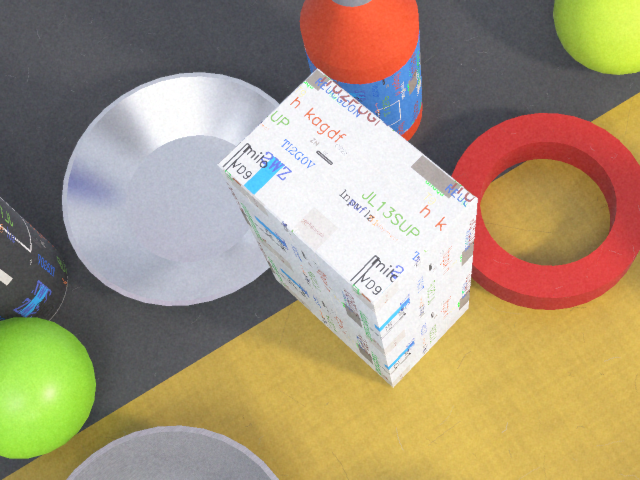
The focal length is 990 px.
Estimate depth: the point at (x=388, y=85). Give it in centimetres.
54 centimetres
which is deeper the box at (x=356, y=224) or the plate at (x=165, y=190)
The plate
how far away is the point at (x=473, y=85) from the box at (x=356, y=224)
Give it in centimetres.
24 centimetres
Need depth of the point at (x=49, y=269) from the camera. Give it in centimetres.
57 centimetres
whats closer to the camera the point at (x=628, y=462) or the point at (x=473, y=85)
The point at (x=628, y=462)
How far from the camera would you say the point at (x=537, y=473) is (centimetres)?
54 centimetres
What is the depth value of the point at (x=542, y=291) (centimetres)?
55 centimetres
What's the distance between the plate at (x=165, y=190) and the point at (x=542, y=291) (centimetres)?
24 centimetres
